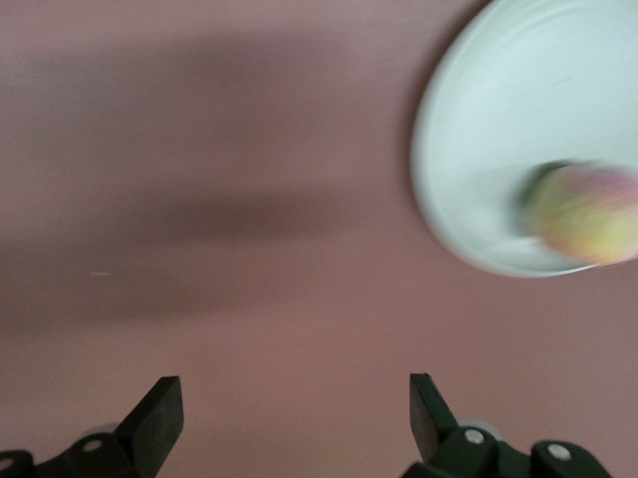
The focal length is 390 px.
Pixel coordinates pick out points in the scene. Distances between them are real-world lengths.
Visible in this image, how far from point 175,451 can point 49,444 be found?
0.15 m

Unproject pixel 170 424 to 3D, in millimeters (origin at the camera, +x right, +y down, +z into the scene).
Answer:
(-54, 67, 138)

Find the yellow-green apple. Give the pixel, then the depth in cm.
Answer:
(588, 214), 25.1 cm

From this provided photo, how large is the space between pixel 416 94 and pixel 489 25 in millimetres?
60

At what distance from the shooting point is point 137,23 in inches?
9.95

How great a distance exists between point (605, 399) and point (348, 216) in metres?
0.36

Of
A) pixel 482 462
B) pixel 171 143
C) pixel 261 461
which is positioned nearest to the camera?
pixel 482 462

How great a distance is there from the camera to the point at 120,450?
0.10 meters

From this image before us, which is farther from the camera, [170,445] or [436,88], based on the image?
[436,88]

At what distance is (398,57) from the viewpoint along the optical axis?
0.858ft

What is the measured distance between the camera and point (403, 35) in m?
0.26

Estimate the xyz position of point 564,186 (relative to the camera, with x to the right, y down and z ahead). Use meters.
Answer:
(0.172, -0.038, 0.270)

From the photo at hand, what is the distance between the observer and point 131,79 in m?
0.27

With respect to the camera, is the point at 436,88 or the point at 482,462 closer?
the point at 482,462

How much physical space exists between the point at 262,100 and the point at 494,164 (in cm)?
18.0

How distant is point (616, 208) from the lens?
0.25 metres

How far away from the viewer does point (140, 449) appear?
0.12m

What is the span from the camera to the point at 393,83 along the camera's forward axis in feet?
0.88

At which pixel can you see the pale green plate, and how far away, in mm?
[478, 129], 279 mm
